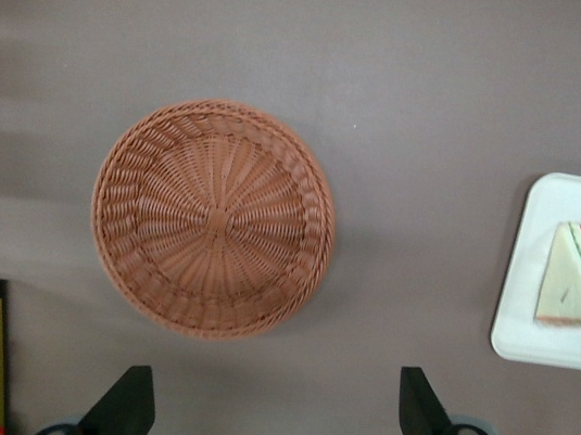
**Question:** Say the depth of pixel (517,8). Give it in millimetres.
**Answer:** approx. 512 mm

**Question:** Say the depth of pixel (449,298). Give it in millimetres.
**Answer:** approx. 573 mm

**Question:** Say the depth of pixel (541,304). Give it in millimetres.
**Answer:** approx. 557 mm

**Question:** Say the depth of pixel (450,33). Give it in millimetres.
**Answer:** approx. 519 mm

